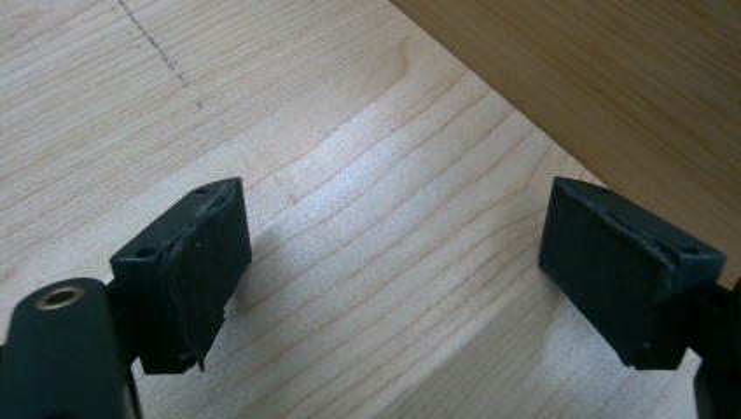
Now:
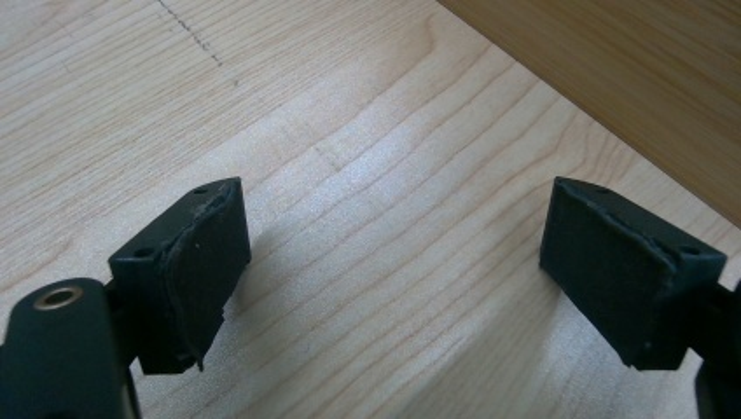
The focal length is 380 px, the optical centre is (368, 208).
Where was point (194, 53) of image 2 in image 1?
[160, 72]
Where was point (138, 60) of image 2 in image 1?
[103, 78]
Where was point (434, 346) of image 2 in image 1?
[379, 397]
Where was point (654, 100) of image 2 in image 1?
[627, 140]
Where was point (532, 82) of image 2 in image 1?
[507, 112]
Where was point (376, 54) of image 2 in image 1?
[346, 78]
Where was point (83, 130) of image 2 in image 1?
[38, 150]
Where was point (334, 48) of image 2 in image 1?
[304, 70]
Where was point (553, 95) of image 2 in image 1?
[528, 126]
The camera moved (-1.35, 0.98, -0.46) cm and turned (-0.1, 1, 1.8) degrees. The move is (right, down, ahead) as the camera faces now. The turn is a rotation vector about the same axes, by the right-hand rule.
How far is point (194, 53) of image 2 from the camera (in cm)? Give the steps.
Match in image 1: (160, 72)
Lens distortion: small
Without the rotation = (160, 72) rotated by (0.1, -1, -1.8) degrees = (147, 77)
Parallax in x = 147 - 194 = -47 px
Pixels from centre = 147 - 368 = -221 px
Depth = (focal length × move right - pixels from centre × move ahead) / parallax = (380 × (-1.35) - (-221) × (-0.46)) / (-47) = (-513 - 101.66) / (-47) = -614.66 / (-47) = 13.1 cm
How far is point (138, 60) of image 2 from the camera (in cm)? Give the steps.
Match in image 1: (103, 78)
Lens distortion: small
Without the rotation = (103, 78) rotated by (0.1, -1, -1.8) degrees = (89, 84)
Parallax in x = 89 - 138 = -49 px
Pixels from centre = 89 - 368 = -279 px
Depth = (focal length × move right - pixels from centre × move ahead) / parallax = (380 × (-1.35) - (-279) × (-0.46)) / (-49) = (-513 - 128.34) / (-49) = -641.34 / (-49) = 13.1 cm
